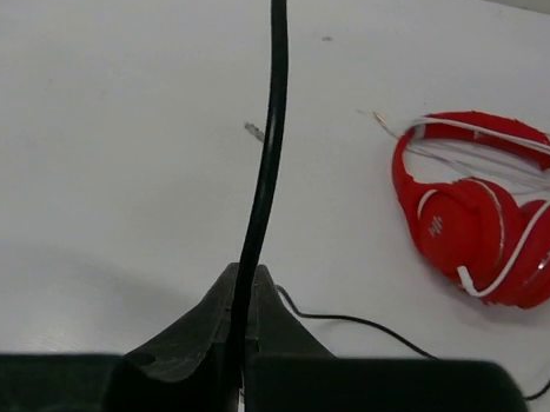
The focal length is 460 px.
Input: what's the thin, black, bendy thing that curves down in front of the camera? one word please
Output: cable
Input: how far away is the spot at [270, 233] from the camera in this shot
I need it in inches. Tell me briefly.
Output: The camera is 16.4 inches from the spot at [270, 233].
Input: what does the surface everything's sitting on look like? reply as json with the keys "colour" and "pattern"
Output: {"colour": "white", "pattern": "plain"}
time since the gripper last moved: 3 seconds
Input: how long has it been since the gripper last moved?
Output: 3 seconds
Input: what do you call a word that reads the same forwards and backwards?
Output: a palindrome
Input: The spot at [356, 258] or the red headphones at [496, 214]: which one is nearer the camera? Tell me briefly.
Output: That would be the red headphones at [496, 214].
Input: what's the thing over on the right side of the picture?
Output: a pair of headphones
